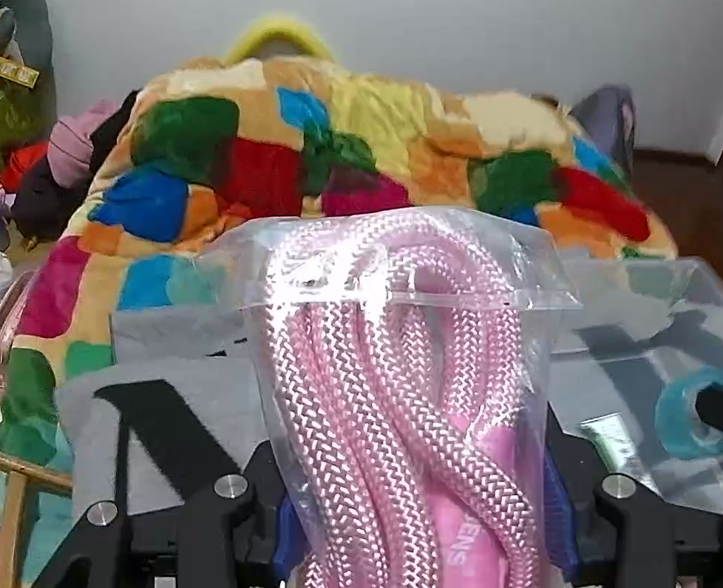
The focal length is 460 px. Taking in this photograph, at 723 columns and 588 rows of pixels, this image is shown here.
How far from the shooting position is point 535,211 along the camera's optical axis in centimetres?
60.9

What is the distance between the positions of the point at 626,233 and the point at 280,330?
0.641 meters

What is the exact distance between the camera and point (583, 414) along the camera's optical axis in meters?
0.232

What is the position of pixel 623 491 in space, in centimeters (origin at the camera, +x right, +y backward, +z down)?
(4.8, -6.9, 3.8)

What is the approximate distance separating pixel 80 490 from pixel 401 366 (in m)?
0.207

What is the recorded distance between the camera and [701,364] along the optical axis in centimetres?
25.4

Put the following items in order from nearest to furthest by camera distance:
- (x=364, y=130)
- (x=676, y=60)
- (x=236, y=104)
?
(x=236, y=104), (x=364, y=130), (x=676, y=60)

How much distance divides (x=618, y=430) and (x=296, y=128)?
596 mm

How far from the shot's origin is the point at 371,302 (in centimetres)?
9.7

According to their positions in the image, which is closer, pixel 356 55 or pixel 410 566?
pixel 410 566

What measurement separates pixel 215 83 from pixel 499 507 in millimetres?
703

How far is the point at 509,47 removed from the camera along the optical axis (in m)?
1.476

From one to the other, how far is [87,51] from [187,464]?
5.520ft

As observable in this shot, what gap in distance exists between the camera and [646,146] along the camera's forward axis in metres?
1.839

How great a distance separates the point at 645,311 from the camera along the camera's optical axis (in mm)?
247

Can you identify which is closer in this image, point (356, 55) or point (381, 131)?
point (381, 131)

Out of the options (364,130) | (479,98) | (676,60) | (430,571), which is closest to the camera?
(430,571)

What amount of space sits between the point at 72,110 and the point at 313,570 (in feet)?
6.184

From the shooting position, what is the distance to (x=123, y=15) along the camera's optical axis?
1198 millimetres

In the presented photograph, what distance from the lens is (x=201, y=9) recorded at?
1.258 metres

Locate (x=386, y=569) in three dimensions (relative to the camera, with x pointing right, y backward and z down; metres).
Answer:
(0.003, -0.079, 0.055)

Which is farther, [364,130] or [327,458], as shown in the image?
[364,130]

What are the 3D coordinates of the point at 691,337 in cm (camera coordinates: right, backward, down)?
(24.5, -27.4, 3.5)
